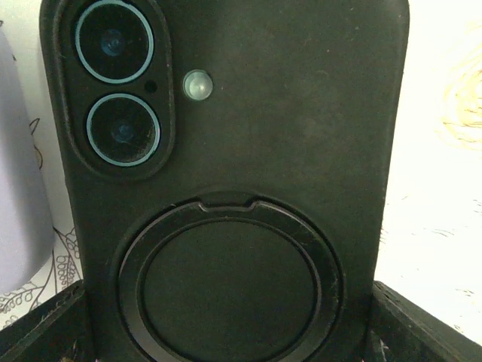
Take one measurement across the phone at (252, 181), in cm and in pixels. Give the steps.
Physical size ≈ 7.0 cm
Edges: (66, 181), (386, 181)
Apparent size = 386 − 66 = 320 px
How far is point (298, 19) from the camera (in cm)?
6.2
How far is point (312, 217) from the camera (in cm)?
7.3
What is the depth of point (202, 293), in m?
0.077
